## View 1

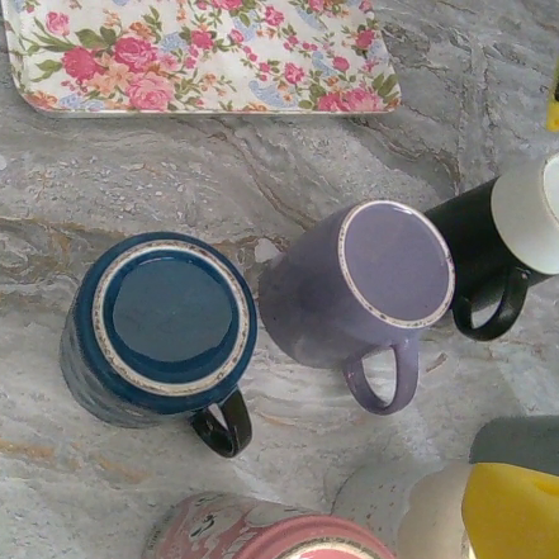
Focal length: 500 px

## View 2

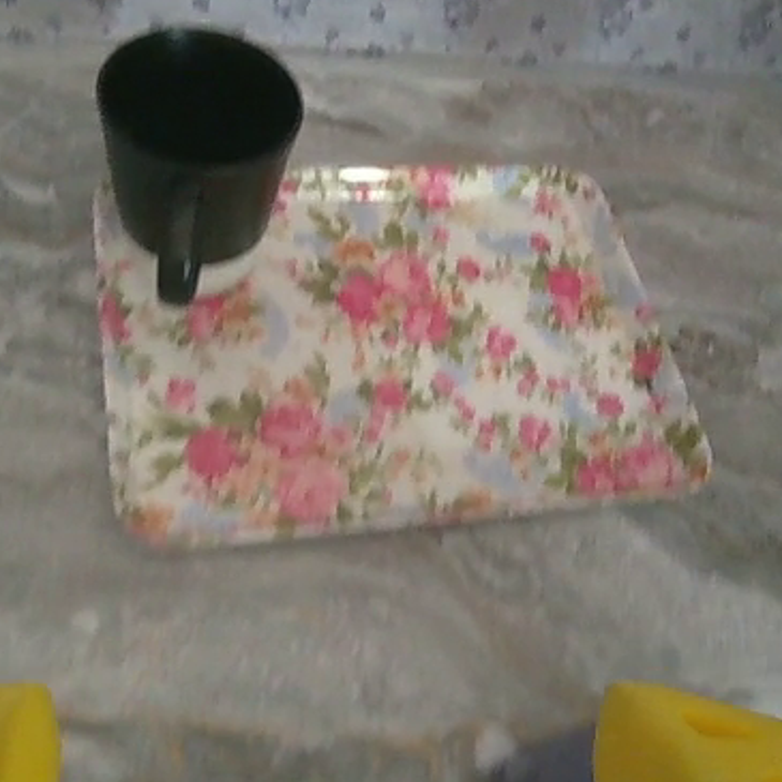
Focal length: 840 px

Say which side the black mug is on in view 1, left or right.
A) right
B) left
A) right
